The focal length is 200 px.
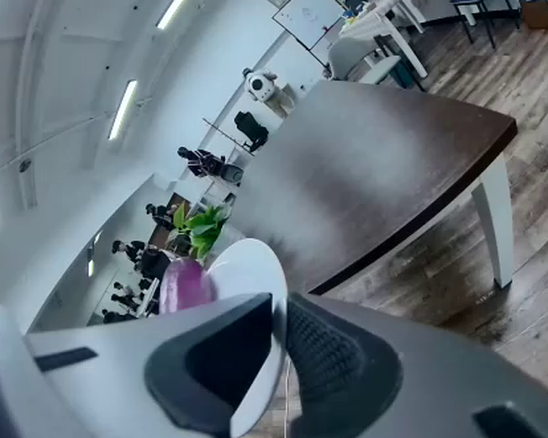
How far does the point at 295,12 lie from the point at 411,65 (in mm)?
2489

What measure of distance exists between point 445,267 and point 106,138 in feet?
17.669

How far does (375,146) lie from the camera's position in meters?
0.324

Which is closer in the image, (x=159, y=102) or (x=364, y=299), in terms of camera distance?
(x=364, y=299)

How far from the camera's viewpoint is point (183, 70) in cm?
334.2

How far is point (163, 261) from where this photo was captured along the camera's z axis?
2239 mm

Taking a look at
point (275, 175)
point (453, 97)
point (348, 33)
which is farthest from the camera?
point (348, 33)

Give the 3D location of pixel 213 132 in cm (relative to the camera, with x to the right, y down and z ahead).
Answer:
(-139.4, -194.4, 424.0)

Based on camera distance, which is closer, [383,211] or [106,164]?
[383,211]

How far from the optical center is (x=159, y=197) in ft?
16.642

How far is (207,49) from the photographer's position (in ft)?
10.182

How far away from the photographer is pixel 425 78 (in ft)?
4.088

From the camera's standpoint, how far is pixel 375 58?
2.152m

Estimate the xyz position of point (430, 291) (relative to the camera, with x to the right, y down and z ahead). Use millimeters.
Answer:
(672, 331, 715)

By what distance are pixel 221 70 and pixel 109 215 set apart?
378.5 cm

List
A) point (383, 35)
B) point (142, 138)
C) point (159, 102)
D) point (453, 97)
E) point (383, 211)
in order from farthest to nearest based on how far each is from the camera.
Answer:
point (142, 138) > point (159, 102) > point (383, 35) > point (453, 97) > point (383, 211)

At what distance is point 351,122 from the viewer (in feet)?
1.466

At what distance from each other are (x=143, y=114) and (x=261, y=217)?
503.5 cm

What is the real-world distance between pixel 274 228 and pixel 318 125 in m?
0.396

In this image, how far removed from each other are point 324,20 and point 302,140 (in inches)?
145.57

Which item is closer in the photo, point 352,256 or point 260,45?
point 352,256

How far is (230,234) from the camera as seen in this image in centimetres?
57.1

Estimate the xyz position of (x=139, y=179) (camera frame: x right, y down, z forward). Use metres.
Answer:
(-3.352, -0.927, 4.434)
